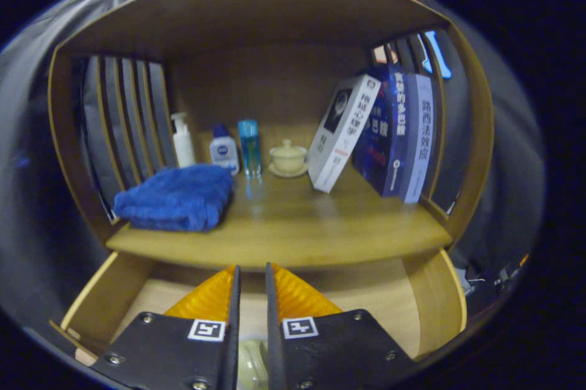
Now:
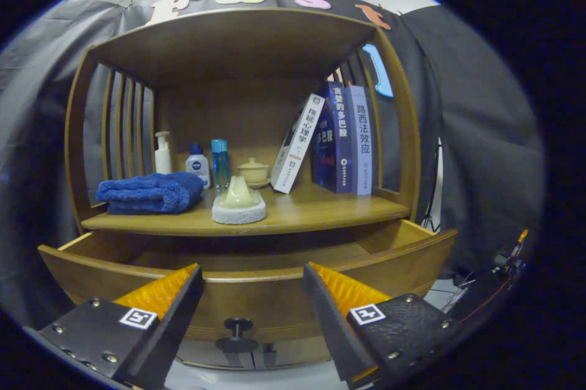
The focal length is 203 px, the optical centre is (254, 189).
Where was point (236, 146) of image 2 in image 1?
[266, 123]
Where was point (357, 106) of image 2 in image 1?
[422, 102]
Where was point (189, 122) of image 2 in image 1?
[209, 97]
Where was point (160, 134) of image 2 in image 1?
[176, 116]
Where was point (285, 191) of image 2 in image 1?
[326, 190]
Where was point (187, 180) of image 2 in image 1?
[213, 188]
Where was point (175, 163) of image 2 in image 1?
[198, 146]
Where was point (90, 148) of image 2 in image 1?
[101, 134]
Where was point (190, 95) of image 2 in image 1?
[207, 64]
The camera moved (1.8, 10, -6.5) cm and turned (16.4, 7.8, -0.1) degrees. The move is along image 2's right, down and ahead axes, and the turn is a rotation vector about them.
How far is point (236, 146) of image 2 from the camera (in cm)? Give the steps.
Match in image 1: (266, 123)
Lens distortion: too large to triangulate
Estimated depth ≈ 57.2 cm
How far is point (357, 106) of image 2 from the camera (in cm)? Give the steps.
Match in image 1: (422, 102)
Lens distortion: too large to triangulate
Estimated depth ≈ 32.6 cm
